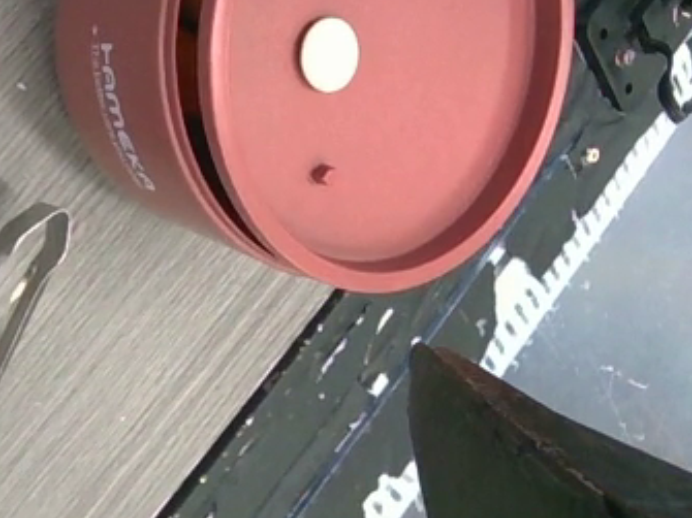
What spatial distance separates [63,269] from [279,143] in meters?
0.115

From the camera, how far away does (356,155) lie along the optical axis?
282mm

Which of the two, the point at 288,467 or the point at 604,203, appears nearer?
the point at 288,467

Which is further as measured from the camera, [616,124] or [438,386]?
[616,124]

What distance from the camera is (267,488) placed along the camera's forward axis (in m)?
0.419

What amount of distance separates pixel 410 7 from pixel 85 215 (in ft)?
0.460

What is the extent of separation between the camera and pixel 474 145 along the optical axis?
311 millimetres

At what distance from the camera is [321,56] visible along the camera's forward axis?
0.261m

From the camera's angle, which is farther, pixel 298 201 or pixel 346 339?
pixel 346 339

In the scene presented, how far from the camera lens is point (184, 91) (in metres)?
0.244

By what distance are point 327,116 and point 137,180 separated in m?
0.064

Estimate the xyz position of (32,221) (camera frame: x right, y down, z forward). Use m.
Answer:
(-0.098, -0.012, 0.268)

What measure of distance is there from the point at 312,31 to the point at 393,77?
0.037 meters

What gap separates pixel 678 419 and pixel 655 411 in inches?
1.26

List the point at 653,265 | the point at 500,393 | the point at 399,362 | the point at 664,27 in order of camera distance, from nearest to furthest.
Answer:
the point at 500,393, the point at 399,362, the point at 664,27, the point at 653,265

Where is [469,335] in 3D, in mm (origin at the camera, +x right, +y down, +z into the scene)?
(62, 40, 485)

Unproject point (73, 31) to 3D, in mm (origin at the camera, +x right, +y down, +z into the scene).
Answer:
(-85, -71, 269)

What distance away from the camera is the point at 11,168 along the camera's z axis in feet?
0.995

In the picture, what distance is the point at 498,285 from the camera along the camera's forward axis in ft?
1.616

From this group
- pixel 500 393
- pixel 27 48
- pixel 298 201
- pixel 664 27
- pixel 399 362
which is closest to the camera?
pixel 500 393

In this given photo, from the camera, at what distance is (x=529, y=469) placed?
10.0cm

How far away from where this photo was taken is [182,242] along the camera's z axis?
0.359m

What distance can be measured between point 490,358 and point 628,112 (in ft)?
0.518
